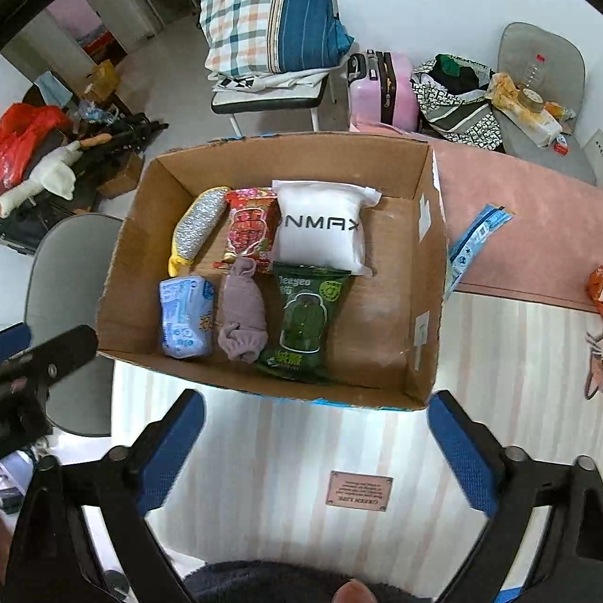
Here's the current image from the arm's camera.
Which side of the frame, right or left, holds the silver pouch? left
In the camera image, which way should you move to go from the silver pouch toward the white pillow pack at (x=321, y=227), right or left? right
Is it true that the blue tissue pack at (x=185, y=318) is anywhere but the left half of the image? no
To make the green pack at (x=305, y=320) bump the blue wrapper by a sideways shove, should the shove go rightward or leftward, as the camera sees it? rightward
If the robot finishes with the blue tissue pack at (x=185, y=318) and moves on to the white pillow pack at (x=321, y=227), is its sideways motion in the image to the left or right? right
